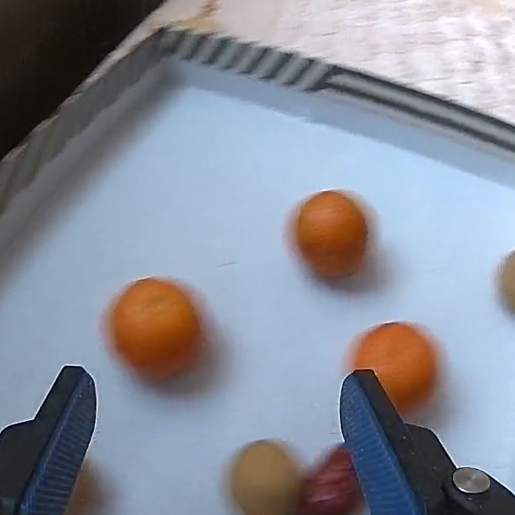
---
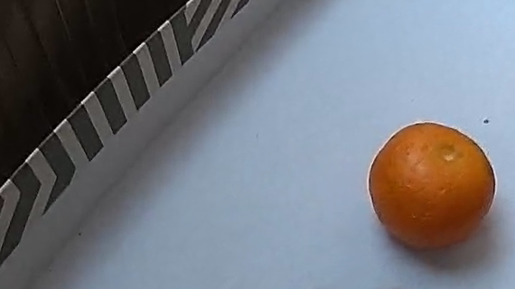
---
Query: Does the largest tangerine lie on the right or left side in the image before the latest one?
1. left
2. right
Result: 1.
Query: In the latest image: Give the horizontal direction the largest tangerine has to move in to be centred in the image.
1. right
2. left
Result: 2.
